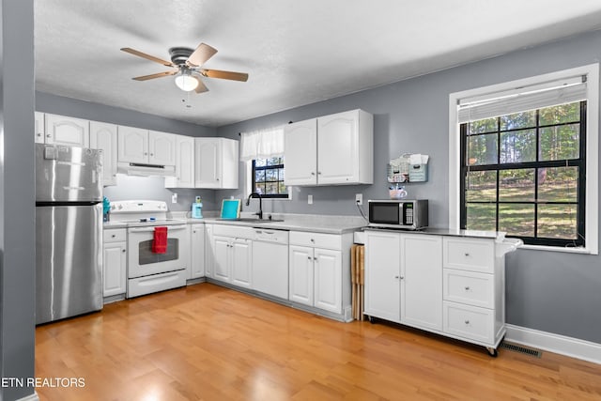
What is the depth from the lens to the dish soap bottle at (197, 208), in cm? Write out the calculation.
Edge pixels: (196, 196), (197, 218)
True span across the view ≈ 36.2 cm
Span in pixels = √((197 - 196)² + (218 - 196)²) = 22 px
Focal length ≈ 340 px
Distance = focal length × true span / span in pixels = 340 × 36.2 / 22 = 559.5 cm
